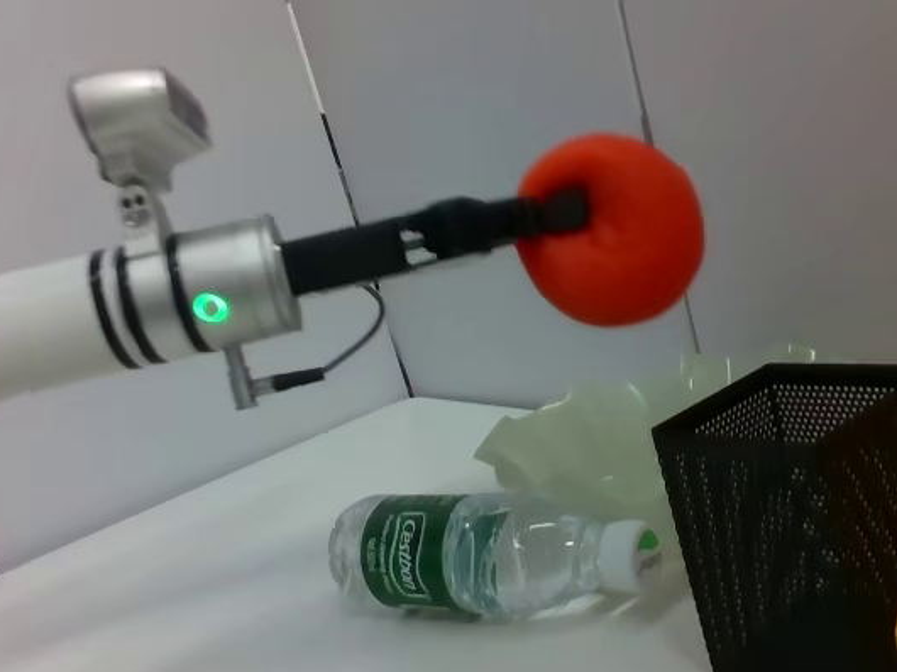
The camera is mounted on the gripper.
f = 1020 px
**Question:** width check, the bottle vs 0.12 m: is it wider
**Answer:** nope

